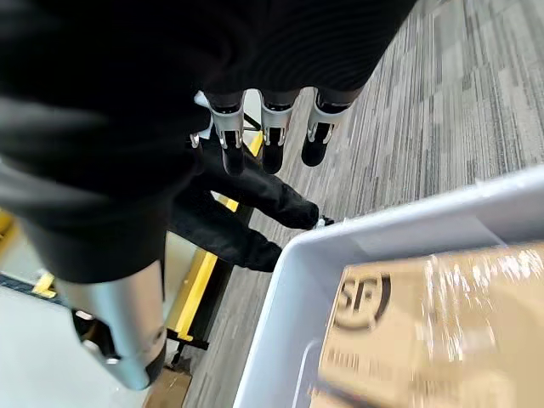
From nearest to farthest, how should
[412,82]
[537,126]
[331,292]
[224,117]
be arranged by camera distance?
1. [224,117]
2. [331,292]
3. [537,126]
4. [412,82]

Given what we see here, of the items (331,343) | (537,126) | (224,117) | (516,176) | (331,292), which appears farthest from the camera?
(537,126)

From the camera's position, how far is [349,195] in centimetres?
102.1

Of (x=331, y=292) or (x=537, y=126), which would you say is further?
(x=537, y=126)

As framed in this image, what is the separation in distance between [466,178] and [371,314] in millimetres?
644

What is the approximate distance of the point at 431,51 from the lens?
1020 mm

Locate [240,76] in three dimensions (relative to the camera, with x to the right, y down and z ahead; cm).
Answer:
(-0.5, -4.0, 7.7)

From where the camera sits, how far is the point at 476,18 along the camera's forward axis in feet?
2.979

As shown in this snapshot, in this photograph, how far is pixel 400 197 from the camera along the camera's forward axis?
83.6cm

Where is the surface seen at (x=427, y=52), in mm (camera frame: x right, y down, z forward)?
(649, -635, 1031)

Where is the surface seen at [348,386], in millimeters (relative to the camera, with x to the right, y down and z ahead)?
(82, 156, 248)

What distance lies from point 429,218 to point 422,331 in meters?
0.091

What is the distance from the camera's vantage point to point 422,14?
117.9 cm

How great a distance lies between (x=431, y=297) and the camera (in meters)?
0.222

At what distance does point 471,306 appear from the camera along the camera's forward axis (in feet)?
0.647

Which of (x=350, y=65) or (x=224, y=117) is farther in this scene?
(x=224, y=117)

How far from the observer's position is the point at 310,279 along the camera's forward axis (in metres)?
0.350

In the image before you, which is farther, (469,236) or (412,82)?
(412,82)

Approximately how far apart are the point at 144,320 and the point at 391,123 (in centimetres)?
114.6

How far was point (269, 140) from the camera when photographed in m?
0.170

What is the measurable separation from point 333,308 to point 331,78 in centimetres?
26.8

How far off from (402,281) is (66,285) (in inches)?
10.27

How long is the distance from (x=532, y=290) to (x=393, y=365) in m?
0.112
